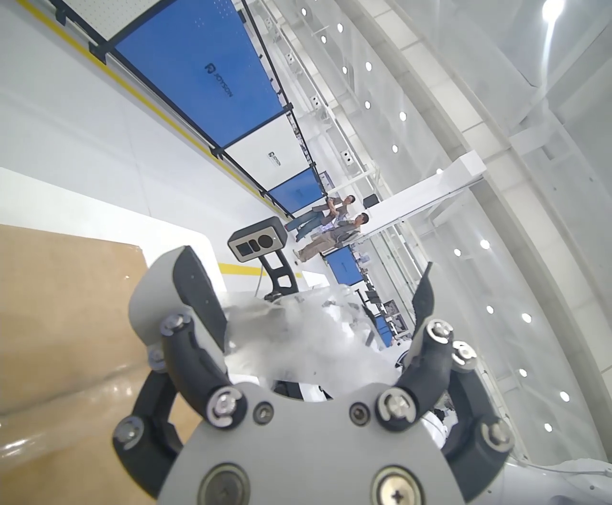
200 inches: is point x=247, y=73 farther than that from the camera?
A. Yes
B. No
B
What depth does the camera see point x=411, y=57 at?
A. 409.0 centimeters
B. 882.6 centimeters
A
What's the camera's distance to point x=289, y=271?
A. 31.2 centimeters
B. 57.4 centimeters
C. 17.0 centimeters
A
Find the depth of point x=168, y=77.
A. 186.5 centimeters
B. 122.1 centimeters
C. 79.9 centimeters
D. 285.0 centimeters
A
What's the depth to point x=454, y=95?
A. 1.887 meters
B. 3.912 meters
B
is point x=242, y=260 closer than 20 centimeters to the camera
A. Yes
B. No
B
